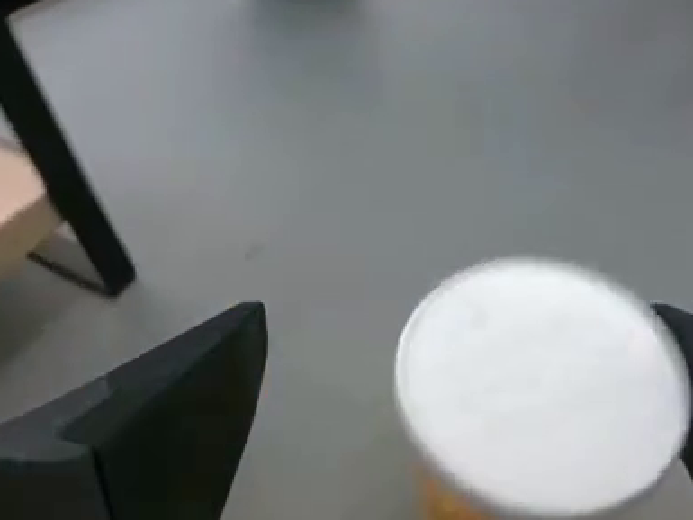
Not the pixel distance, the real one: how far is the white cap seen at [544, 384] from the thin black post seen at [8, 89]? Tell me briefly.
It's about 13.0 cm.
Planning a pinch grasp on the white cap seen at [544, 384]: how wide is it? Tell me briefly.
I'd put it at 4.3 cm.
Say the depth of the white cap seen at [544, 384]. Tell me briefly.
It's roughly 8.4 cm from the lens.
